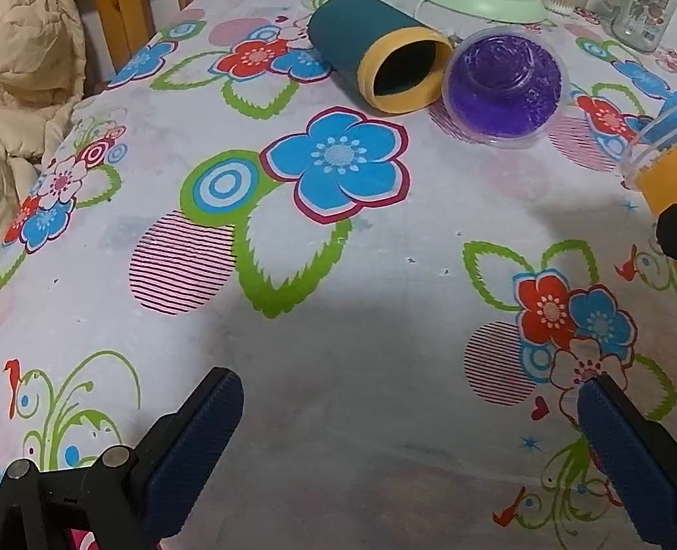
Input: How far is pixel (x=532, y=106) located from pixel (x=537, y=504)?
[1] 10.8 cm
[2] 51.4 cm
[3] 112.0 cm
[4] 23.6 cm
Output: 4
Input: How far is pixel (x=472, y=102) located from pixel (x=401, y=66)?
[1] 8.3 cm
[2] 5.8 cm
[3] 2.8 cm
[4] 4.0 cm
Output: 2
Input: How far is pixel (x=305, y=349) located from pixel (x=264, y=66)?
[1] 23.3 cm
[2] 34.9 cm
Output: 1
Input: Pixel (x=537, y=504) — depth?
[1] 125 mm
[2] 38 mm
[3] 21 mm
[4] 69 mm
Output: 1
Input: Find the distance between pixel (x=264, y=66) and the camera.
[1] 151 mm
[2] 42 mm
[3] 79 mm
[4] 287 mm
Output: 4
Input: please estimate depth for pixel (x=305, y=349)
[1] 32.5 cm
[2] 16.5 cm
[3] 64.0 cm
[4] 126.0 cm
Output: 2
